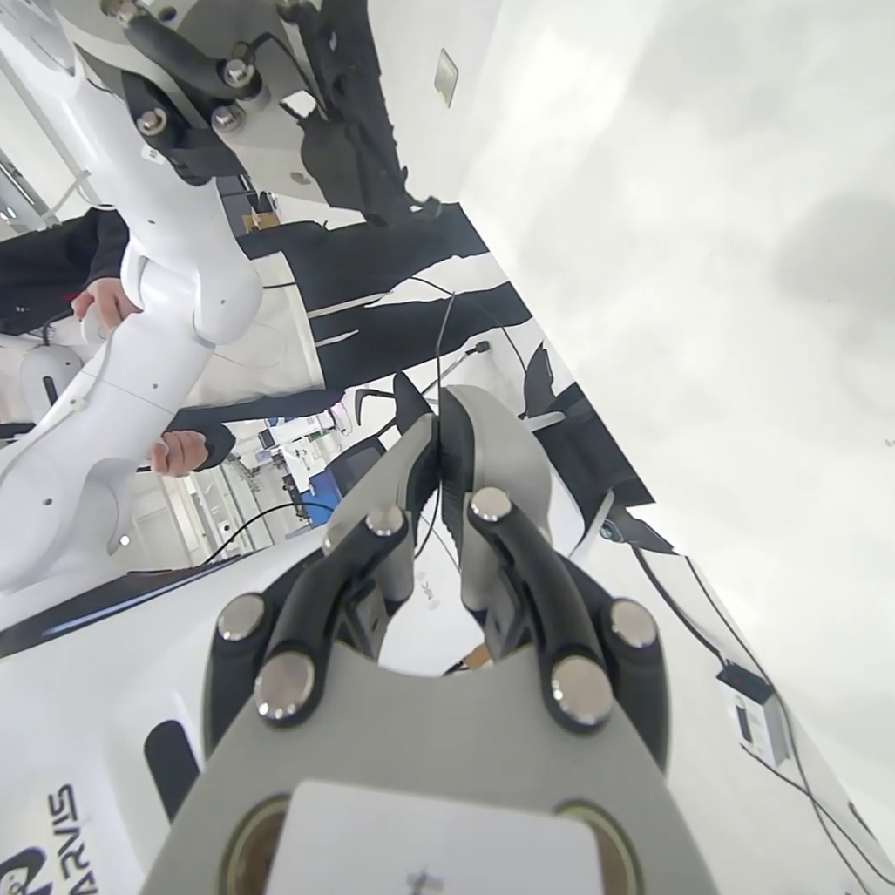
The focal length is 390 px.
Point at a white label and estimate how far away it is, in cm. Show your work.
Position in the image: (351, 842)
Opposite edges: (281, 840), (594, 840)
Size in pixels = 594 - 281 = 313 px
True size ~ 3.5 cm
Depth = focal length * true size / size in pixels = 390 * 3.5 / 313 = 4.4 cm
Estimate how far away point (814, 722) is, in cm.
35.3
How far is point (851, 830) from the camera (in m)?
1.097
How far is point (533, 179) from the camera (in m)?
0.398
